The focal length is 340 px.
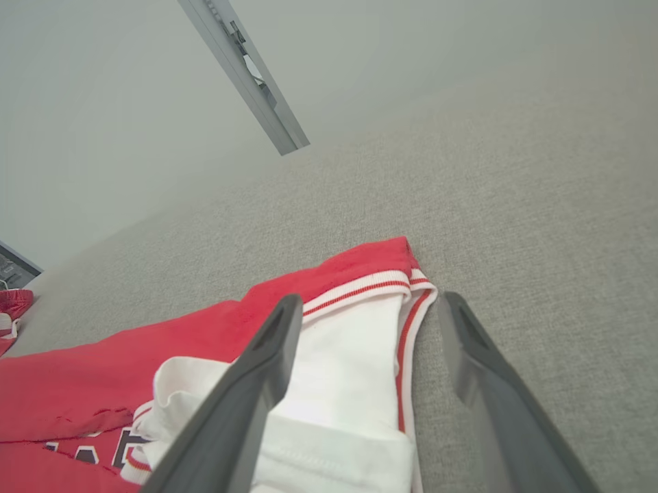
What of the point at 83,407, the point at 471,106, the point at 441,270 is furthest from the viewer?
the point at 471,106

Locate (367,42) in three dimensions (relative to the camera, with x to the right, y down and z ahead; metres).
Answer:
(0.067, -0.351, 0.574)

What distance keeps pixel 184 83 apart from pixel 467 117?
22.88 inches

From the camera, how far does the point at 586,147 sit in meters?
0.192

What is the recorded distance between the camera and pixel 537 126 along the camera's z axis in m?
0.229

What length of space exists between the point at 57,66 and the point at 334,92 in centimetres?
51.4

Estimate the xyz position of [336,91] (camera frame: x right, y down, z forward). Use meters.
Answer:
(0.014, -0.294, 0.642)

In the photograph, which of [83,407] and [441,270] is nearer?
[441,270]

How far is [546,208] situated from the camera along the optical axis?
173mm

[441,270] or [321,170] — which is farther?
[321,170]

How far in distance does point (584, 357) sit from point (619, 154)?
0.133 meters

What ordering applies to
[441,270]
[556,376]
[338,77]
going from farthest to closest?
1. [338,77]
2. [441,270]
3. [556,376]

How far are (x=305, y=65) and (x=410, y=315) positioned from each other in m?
0.591

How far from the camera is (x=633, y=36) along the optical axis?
26.9 cm

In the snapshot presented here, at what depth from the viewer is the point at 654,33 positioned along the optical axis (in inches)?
10.21

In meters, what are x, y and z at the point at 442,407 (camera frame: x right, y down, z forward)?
(0.046, 0.065, 0.133)

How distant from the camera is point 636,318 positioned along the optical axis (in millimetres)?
118

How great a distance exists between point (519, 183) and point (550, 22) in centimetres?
50.6

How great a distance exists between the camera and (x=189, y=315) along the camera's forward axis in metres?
0.241

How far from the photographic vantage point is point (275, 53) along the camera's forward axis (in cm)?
61.3

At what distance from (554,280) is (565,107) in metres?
0.166

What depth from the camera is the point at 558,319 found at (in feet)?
0.434

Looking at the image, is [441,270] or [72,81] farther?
[72,81]
